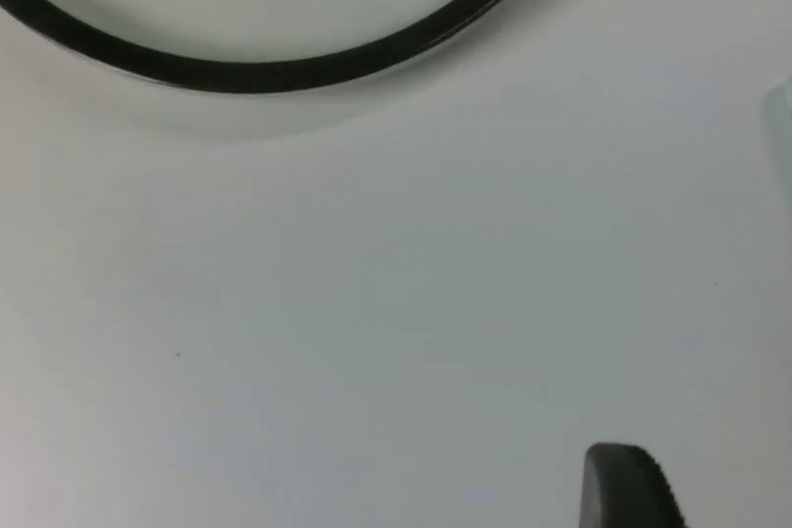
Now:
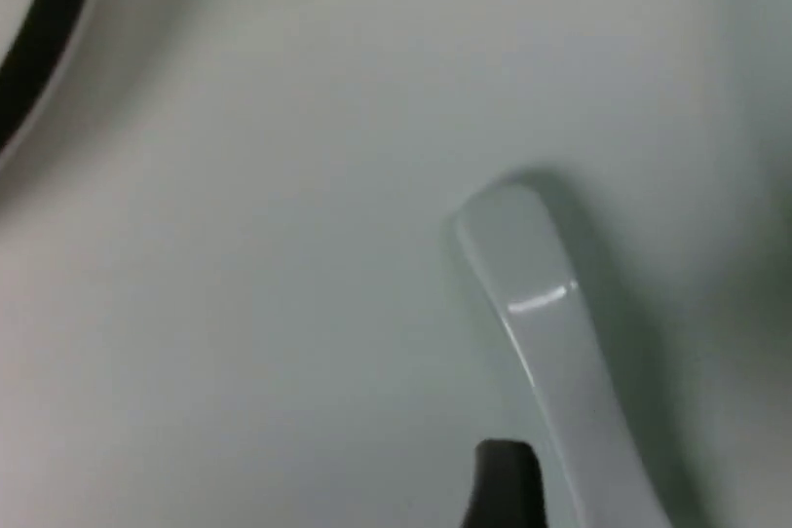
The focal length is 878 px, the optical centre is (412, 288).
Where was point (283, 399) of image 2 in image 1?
[643, 198]
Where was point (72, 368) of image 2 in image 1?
[505, 156]
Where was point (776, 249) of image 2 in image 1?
out of view
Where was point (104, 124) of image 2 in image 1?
[548, 0]
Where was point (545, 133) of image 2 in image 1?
out of view
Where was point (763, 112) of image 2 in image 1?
out of view
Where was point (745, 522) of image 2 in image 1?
out of view
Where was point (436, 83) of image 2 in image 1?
[771, 0]
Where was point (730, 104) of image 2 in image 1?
out of view
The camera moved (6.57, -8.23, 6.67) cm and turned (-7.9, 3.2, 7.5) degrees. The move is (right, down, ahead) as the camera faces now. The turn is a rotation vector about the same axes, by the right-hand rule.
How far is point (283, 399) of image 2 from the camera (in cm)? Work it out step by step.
In image 1: (643, 198)
Lens distortion: small
Corrected for the turn = (643, 198) rotated by (7.9, -3.2, -7.5) degrees = (575, 48)
Disparity in y = 48 - 399 = -351 px
Pixels from centre = 48 - 288 = -240 px
Depth = (focal length × move down - pixels from centre × move ahead) / disparity = (878 × (-8.23) - (-240) × 6.67) / (-351) = (-7225.94 - (-1600.8)) / (-351) = -5625.14 / (-351) = 16.0 cm
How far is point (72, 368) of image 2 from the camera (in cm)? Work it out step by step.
In image 1: (505, 156)
Lens distortion: small
Corrected for the turn = (505, 156) rotated by (7.9, -3.2, -7.5) degrees = (431, 22)
Disparity in x = 431 - 72 = 359 px
Pixels from centre = 431 - 412 = 19 px
Depth = (focal length × move right - pixels from centre × move ahead) / disparity = (878 × 6.57 - 19 × 6.67) / 359 = (5768.46 - 126.73) / 359 = 5641.73 / 359 = 15.7 cm
